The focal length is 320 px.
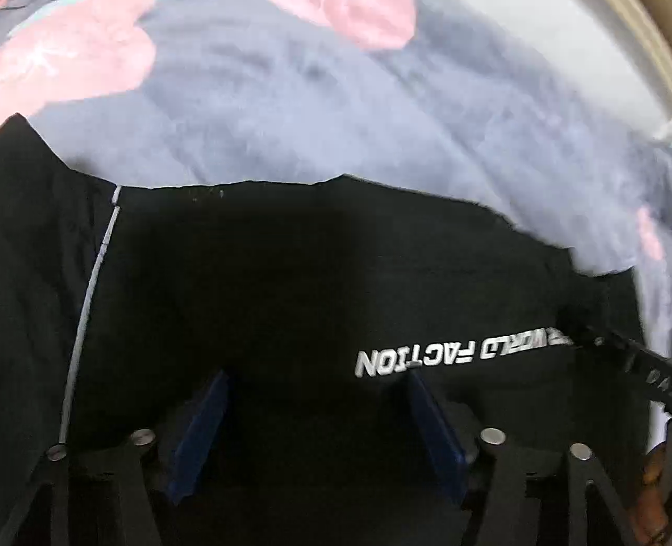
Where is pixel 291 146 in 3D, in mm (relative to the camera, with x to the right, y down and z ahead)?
(-26, -75, 181)

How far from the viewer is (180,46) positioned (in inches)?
6.98

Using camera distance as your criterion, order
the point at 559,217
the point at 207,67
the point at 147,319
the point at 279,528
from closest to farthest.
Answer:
the point at 279,528, the point at 147,319, the point at 207,67, the point at 559,217

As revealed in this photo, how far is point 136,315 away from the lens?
106 millimetres

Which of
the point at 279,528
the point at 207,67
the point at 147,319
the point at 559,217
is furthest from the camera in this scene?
the point at 559,217

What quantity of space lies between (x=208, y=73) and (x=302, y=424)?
21.8 centimetres

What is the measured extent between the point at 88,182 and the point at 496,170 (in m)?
0.30

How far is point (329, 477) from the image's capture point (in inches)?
3.88

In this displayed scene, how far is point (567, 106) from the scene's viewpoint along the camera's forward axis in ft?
1.13

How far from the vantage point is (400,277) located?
0.13 meters

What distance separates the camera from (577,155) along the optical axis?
327 mm

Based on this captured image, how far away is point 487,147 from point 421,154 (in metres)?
0.09

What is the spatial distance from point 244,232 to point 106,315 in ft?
0.22

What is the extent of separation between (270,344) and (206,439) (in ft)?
0.14

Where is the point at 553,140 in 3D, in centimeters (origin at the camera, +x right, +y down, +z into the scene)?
(27.0, -16.6, 30.8)

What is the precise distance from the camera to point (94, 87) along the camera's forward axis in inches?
5.72

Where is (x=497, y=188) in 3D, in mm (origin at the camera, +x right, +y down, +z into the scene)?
(137, -72, 242)

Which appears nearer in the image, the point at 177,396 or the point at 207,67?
the point at 177,396

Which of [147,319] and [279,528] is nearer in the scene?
[279,528]

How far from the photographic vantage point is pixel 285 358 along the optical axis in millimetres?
114

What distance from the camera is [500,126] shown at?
0.913 ft

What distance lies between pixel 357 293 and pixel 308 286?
0.76 inches
